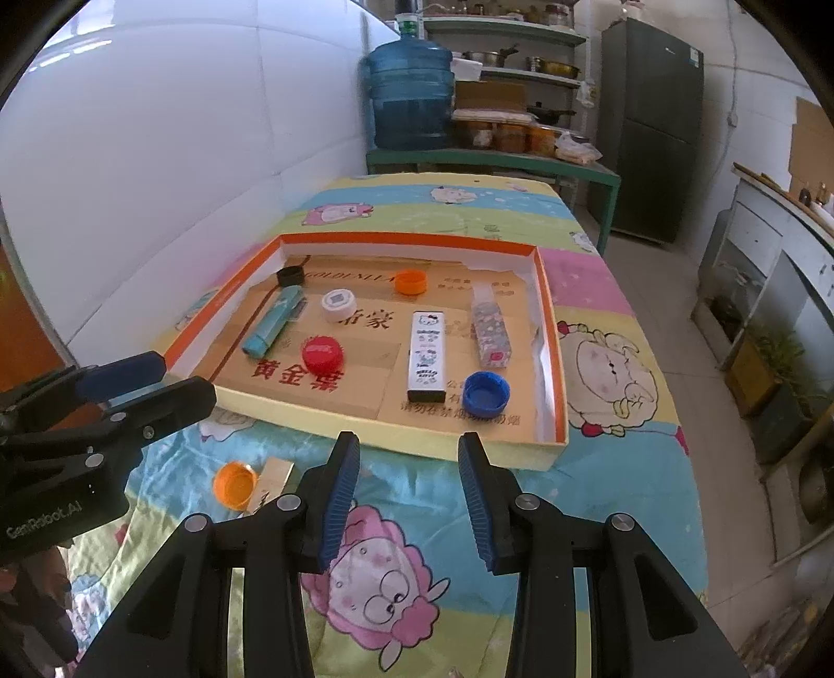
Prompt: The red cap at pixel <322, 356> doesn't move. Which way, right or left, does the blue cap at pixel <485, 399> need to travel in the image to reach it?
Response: left

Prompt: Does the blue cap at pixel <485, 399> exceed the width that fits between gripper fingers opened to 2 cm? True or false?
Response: true

